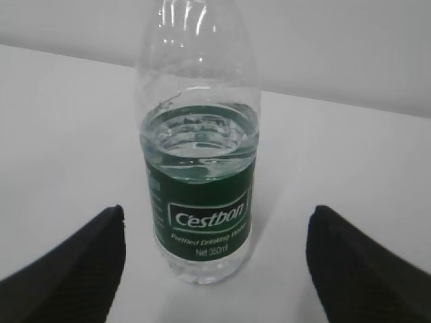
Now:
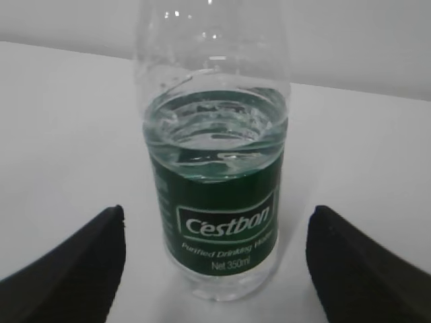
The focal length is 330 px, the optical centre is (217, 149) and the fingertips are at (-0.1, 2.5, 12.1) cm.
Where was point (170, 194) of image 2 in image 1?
[162, 193]
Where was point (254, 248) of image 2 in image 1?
[231, 237]
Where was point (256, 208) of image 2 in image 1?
[233, 204]
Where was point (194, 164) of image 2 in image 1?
[180, 167]
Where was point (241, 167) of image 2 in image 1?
[220, 170]
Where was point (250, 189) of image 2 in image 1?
[228, 189]
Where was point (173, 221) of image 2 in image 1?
[164, 215]
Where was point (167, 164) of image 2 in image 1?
[159, 167]
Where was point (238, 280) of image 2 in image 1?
[217, 265]
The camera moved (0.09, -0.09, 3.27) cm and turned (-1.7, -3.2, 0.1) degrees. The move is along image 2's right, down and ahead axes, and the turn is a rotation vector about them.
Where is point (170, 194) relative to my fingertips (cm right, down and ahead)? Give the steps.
In image 1: (162, 193)
Lens distortion: small
With the camera's turn undone = (162, 193) rotated by (1.7, 3.2, -0.1) degrees = (181, 183)
Shift in x = 181 - 170 = 11 px
Pixels from centre = 181 - 217 = -36 px
Depth = (focal length * move right - pixels from centre * move ahead) / shift = (330 * 0.09 - (-36) * 3.27) / 11 = (29.7 - (-117.72)) / 11 = 147.42 / 11 = 13.4 cm
Right of the camera = (x - centre x) * depth / focal length = (170 - 217) * 13.4 / 330 = -1.9 cm
Down from the camera = (y - centre y) * depth / focal length = (194 - 149) * 13.4 / 330 = 1.8 cm
From the fingertips = (right, down, depth) - fingertips = (-1.9, 1.8, 13.4) - (-0.1, 2.5, 12.1) = (-1.8, -0.7, 1.3) cm
If I closed now, would that point be between the fingertips? no
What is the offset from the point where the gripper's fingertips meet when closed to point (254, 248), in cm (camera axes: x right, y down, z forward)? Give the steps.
In image 1: (231, 237)
Lens distortion: small
With the camera's turn undone = (231, 237) rotated by (1.7, 3.2, -0.1) degrees = (249, 227)
Shift in y = 227 - 248 = -21 px
Pixels from centre = 227 - 149 = 78 px
Depth = (focal length * move down - pixels from centre * move ahead) / shift = (330 * (-0.09) - 78 * 3.27) / (-21) = (-29.7 - 255.06) / (-21) = -284.76 / (-21) = 13.6 cm
Right of the camera = (x - centre x) * depth / focal length = (254 - 217) * 13.6 / 330 = 1.5 cm
Down from the camera = (y - centre y) * depth / focal length = (248 - 149) * 13.6 / 330 = 4.1 cm
From the fingertips = (right, down, depth) - fingertips = (1.5, 4.1, 13.6) - (-0.1, 2.5, 12.1) = (1.6, 1.6, 1.5) cm
If I closed now, would that point be between the fingertips? no
